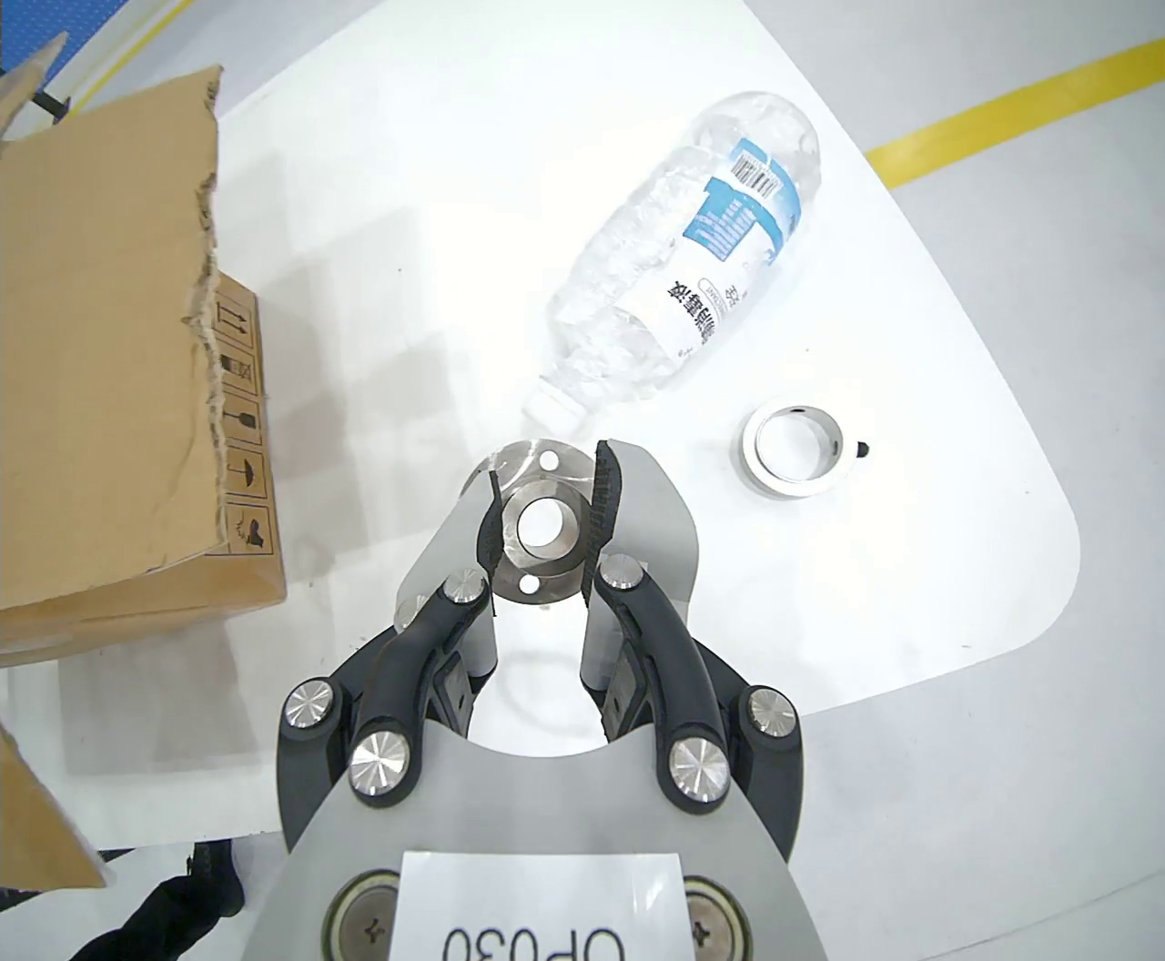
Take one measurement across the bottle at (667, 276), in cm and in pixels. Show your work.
True size ≈ 18.4 cm
Endpoints: (538, 421), (808, 119)
Apparent size = sqrt((808 - 538)^2 + (421 - 119)^2) = 405 px
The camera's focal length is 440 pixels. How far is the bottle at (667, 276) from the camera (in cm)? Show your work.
Depth = focal length * true size / apparent size = 440 * 18.4 / 405 = 20.0 cm
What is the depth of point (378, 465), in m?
0.275
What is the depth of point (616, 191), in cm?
25.7
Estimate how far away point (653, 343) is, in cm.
19.0
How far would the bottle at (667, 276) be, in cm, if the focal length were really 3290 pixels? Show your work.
Depth = focal length * true size / apparent size = 3290 * 18.4 / 405 = 149.5 cm
